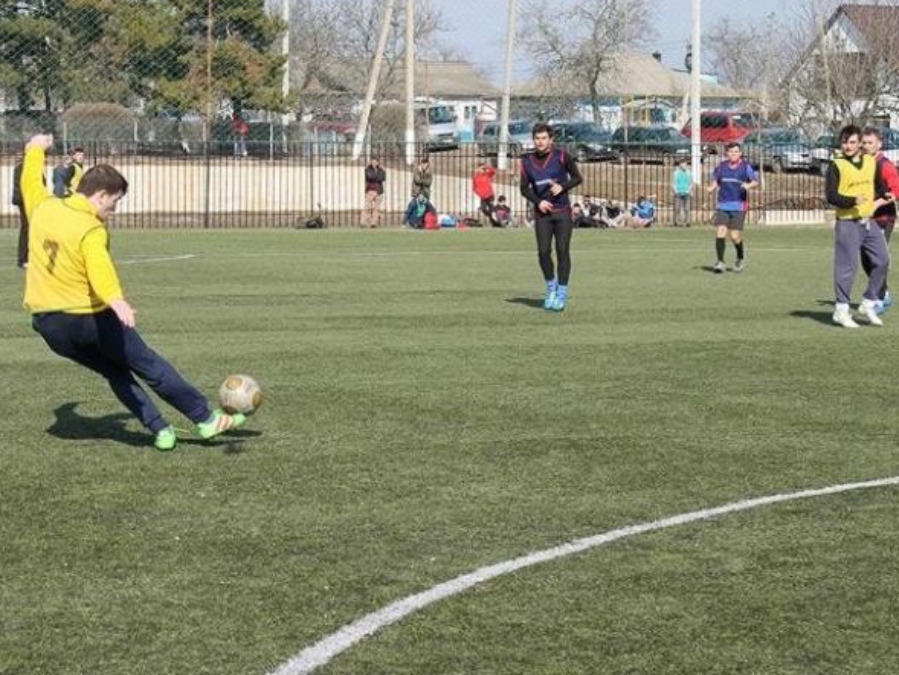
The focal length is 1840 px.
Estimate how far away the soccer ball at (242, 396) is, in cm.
962.5
